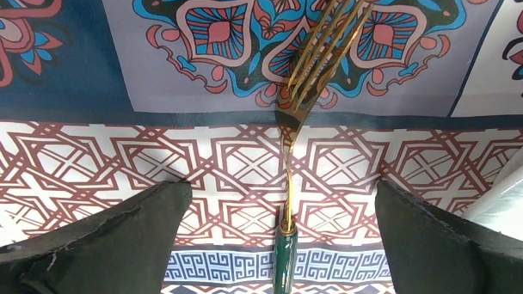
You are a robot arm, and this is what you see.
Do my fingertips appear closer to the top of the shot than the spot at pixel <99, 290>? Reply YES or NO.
YES.
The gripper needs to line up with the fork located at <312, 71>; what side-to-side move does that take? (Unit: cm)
About 1.2 centimetres to the right.
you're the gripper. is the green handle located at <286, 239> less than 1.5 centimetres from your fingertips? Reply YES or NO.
NO
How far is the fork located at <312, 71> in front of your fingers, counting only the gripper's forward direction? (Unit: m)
Looks like 0.008 metres.
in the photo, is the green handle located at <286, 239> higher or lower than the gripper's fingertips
The green handle located at <286, 239> is lower in the photo.
